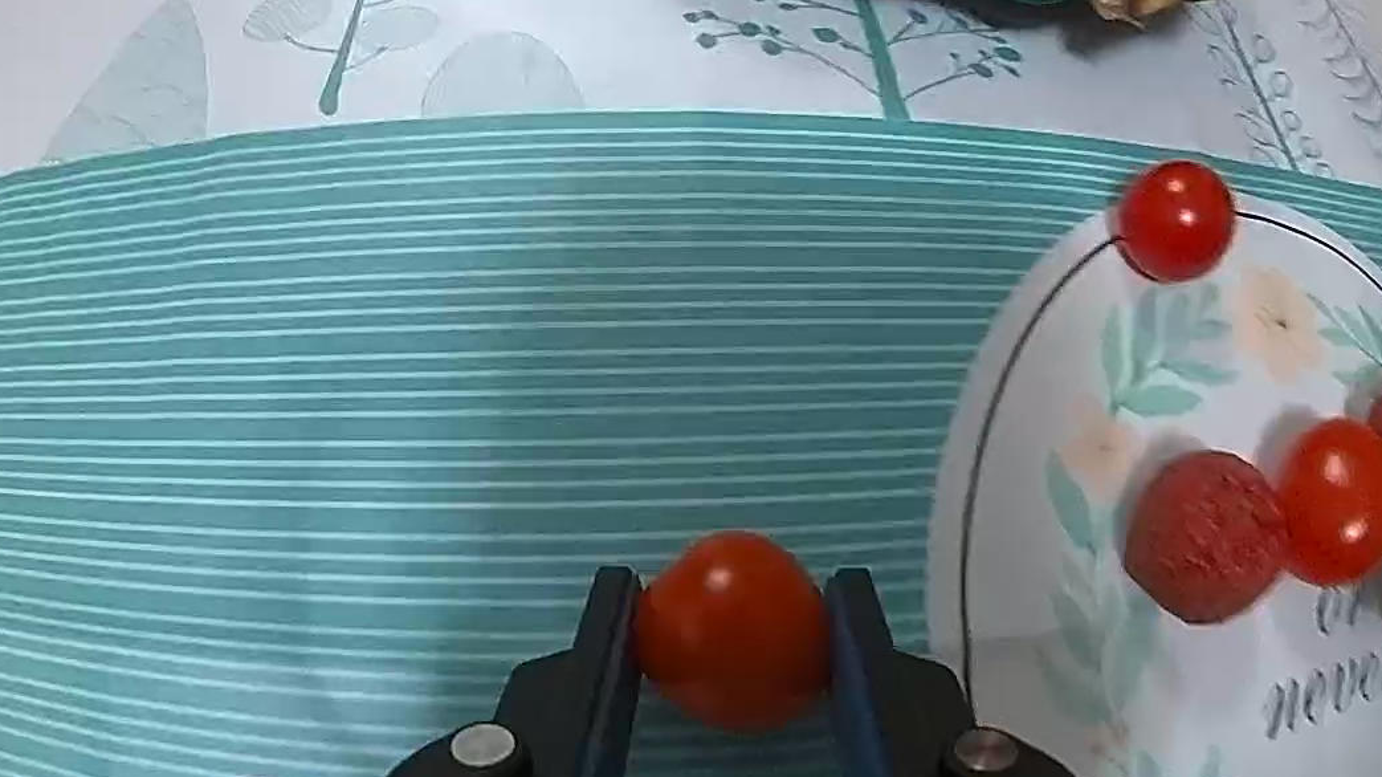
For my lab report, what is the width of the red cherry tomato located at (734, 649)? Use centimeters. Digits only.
2.6

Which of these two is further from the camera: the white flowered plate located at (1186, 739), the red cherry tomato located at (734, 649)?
white flowered plate

